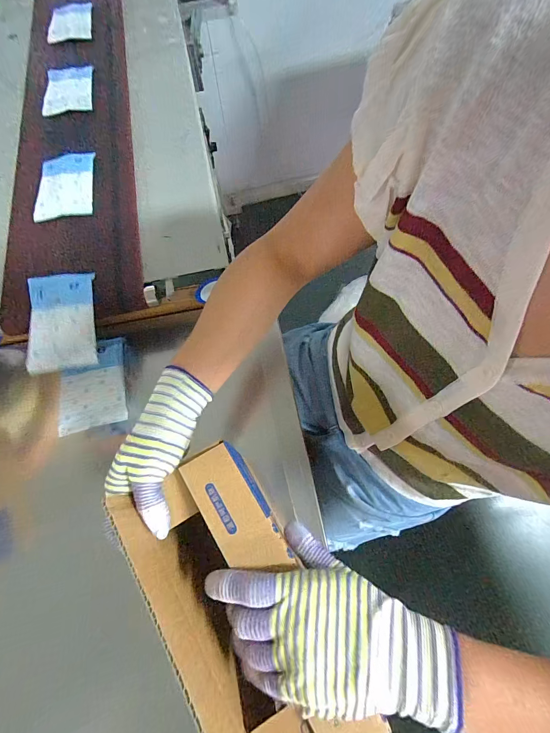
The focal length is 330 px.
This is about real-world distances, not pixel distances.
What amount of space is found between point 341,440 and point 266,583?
0.30m

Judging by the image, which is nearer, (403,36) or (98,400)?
(403,36)

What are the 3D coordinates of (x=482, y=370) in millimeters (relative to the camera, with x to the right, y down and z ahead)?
(160, 3, 252)

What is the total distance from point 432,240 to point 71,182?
0.56 meters

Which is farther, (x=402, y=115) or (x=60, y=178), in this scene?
(x=60, y=178)

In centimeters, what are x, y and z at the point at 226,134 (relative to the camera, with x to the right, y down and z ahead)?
(-21.0, -99.6, 140.4)

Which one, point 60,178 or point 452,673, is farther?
point 60,178

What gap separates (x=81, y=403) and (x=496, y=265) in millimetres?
481

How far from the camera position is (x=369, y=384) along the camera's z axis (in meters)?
0.39

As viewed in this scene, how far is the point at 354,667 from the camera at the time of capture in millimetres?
212

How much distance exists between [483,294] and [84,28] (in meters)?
0.96

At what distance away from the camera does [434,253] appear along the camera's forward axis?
0.791 feet

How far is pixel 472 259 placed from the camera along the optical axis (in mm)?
220

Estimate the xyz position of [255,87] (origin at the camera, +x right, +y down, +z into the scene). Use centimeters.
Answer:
(-7.5, -107.9, 126.6)

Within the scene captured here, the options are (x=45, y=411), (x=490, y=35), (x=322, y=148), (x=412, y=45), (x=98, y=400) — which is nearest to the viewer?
(x=490, y=35)

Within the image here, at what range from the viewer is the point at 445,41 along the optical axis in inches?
7.16

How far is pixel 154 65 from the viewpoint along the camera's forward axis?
109.8cm

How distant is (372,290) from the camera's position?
0.30 m

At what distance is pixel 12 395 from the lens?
2.247ft

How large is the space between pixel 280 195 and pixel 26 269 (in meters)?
1.36

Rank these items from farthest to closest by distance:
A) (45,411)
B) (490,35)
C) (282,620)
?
(45,411)
(282,620)
(490,35)

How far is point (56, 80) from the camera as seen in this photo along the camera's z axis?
2.039 ft

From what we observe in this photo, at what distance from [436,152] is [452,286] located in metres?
0.09
